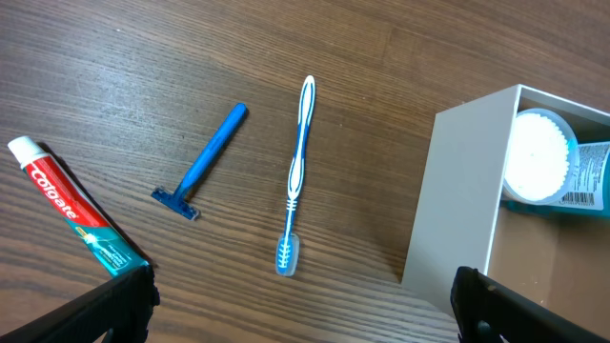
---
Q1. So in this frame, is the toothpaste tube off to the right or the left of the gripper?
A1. left

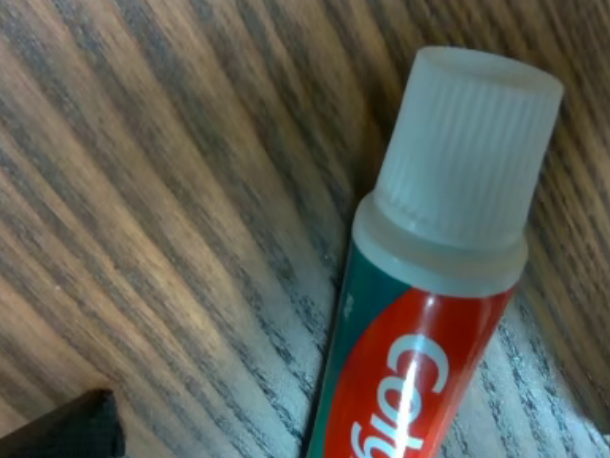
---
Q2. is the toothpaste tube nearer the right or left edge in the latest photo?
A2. right

